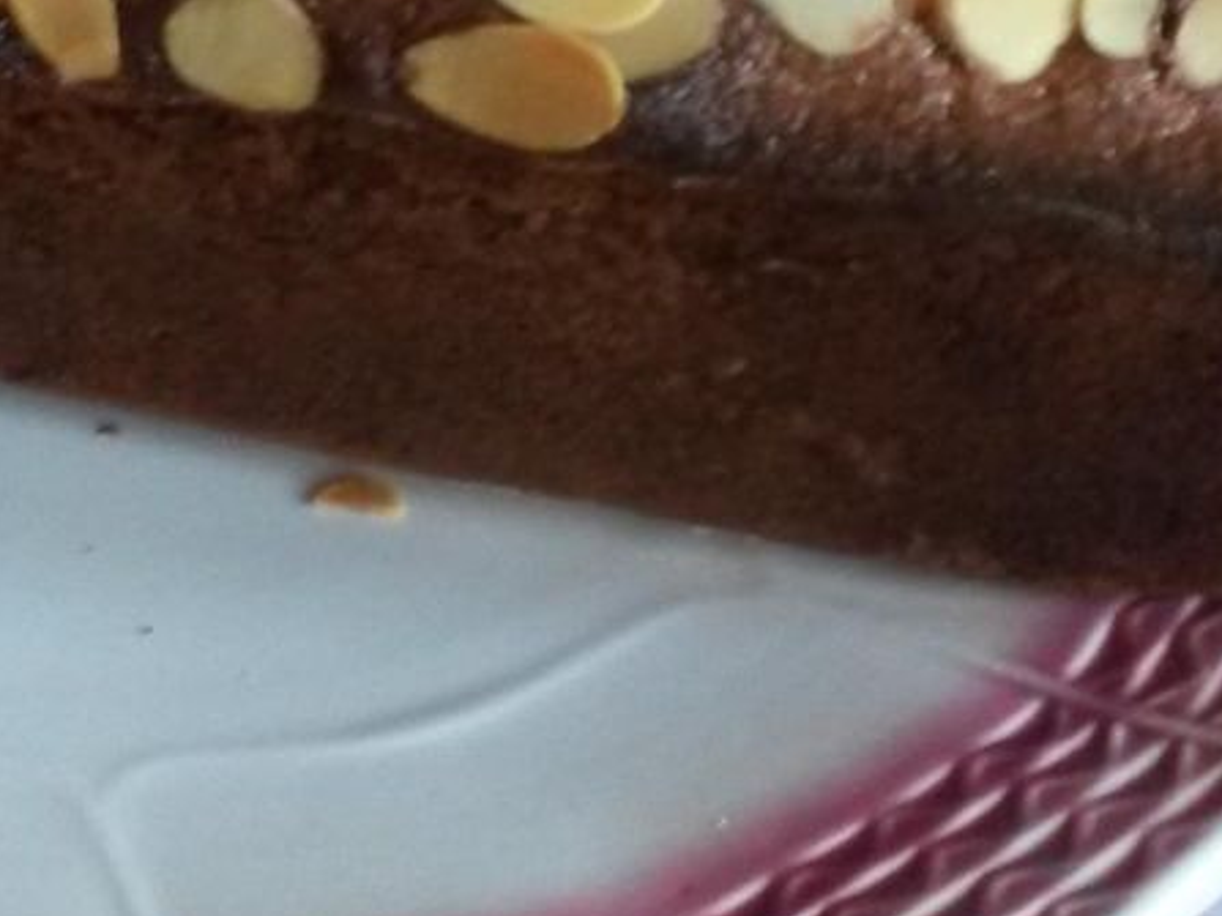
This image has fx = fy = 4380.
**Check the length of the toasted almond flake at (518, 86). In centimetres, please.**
2.0cm

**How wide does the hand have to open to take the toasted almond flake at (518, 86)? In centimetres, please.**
1.1cm

